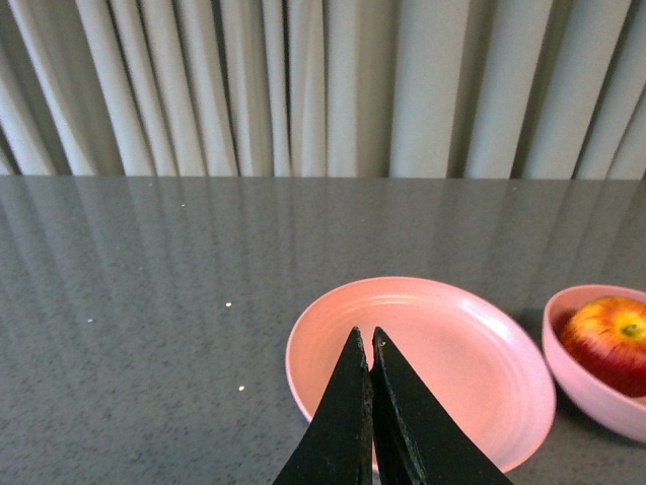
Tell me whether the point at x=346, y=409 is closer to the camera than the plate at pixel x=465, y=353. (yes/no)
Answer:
Yes.
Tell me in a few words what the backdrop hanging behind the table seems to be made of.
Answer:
Pale fabric
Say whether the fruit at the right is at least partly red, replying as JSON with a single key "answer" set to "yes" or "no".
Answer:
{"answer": "yes"}
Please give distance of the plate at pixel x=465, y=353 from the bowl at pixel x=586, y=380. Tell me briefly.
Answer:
Close to 0.095 m.
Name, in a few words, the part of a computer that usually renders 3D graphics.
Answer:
The graphics card (GPU)
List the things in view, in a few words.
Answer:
Plate, bowl, apple, table, curtain, gripper
